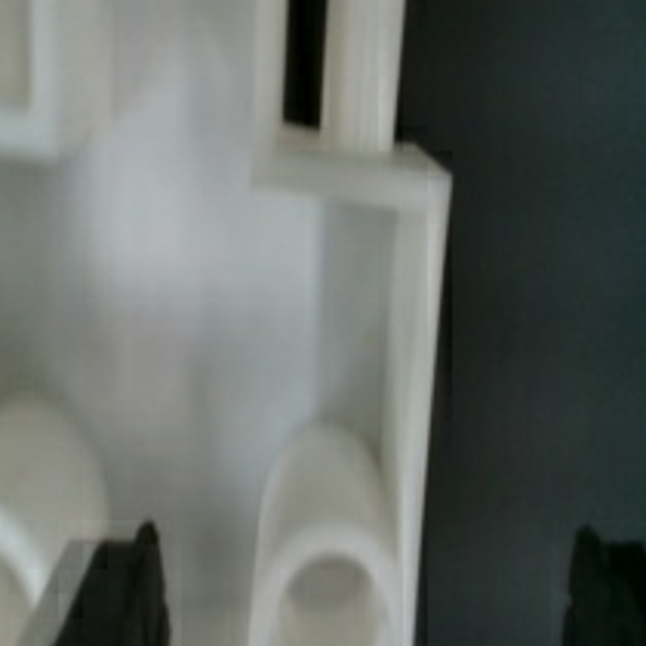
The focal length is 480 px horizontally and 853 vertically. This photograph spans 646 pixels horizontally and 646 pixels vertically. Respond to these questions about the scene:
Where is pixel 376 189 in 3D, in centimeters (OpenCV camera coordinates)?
(0.9, -1.3, 8.1)

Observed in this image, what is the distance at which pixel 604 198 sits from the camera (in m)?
0.112

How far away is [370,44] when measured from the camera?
0.291ft

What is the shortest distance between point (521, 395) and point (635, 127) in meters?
0.043

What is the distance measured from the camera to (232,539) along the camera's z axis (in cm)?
12.0

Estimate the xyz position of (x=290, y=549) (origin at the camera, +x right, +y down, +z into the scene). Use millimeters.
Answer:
(-6, 24, 93)

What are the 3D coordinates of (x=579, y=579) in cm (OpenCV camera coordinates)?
(4.3, 2.4, 8.1)

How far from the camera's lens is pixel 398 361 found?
0.106 meters

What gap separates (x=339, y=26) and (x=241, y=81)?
24 millimetres

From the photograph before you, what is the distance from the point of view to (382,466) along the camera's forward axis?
4.49 inches

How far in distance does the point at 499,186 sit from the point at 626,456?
0.177 feet

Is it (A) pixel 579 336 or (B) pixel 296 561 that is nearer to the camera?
(B) pixel 296 561

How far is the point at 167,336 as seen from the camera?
4.37 inches

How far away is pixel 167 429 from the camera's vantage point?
0.115 m

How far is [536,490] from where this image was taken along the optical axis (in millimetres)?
124

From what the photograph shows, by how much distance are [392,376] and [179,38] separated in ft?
0.202

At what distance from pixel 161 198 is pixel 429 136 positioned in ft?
0.194

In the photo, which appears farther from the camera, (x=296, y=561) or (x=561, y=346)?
(x=561, y=346)

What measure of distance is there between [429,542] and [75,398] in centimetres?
8.7

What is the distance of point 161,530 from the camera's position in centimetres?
11.9

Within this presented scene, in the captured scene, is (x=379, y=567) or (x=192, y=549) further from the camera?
(x=192, y=549)
